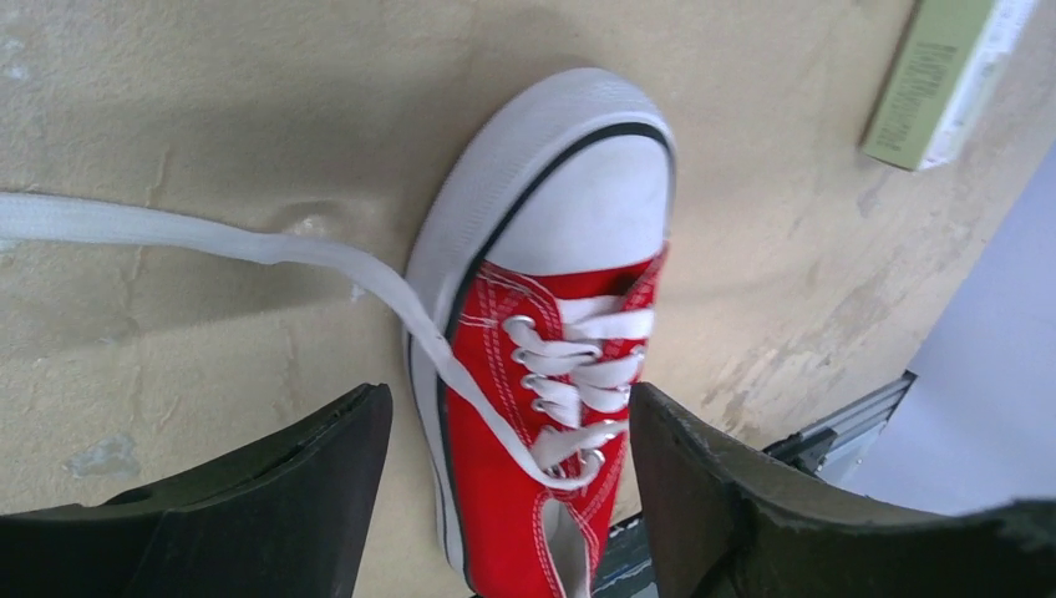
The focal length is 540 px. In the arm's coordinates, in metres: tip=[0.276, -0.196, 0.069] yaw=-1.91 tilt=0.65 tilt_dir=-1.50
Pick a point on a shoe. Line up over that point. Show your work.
Shoe: at (537, 258)
Spot straight below the gripper: (461, 344)
Offset right in the image: about 0.021 m
Offset up in the image: about 0.029 m
Image right, in the arm's axes = (cos(yaw), sin(yaw)) = (cos(-1.91), sin(-1.91)) = (-0.333, -0.943)
Image up, in the arm's axes = (-sin(yaw), cos(yaw)) = (0.943, -0.333)
Move = offset right * image right + offset up * image up = 0.021 * (-0.333, -0.943) + 0.029 * (0.943, -0.333) = (0.020, -0.029) m
Goal = tip + move = (0.276, -0.196) + (0.020, -0.029) = (0.296, -0.225) m
Length of the move = sqrt(0.020^2 + (-0.029)^2) = 0.035 m
Already lined up (within 0.02 m)? 0.035 >= 0.02, so no
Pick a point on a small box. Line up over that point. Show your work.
Small box: at (961, 36)
Spot straight below the gripper: (461, 344)
Offset right in the image: about 0.274 m
Offset up in the image: about 0.069 m
Image right, in the arm's axes = (cos(yaw), sin(yaw)) = (cos(-1.91), sin(-1.91)) = (-0.333, -0.943)
Image up, in the arm's axes = (-sin(yaw), cos(yaw)) = (0.943, -0.333)
Move = offset right * image right + offset up * image up = 0.274 * (-0.333, -0.943) + 0.069 * (0.943, -0.333) = (-0.026, -0.281) m
Goal = tip + move = (0.276, -0.196) + (-0.026, -0.281) = (0.250, -0.477) m
Length of the move = sqrt((-0.026)^2 + (-0.281)^2) = 0.282 m
Already lined up (within 0.02 m)? 0.282 >= 0.02, so no
